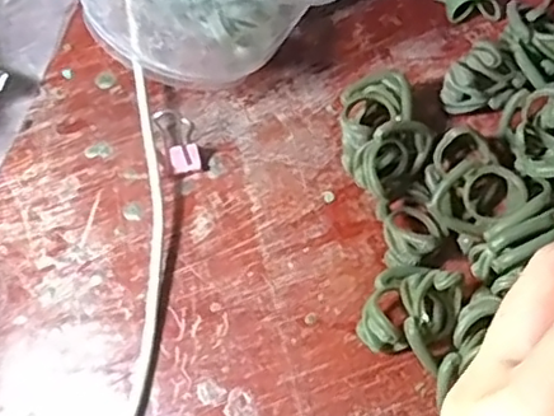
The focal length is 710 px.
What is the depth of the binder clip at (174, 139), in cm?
31.1
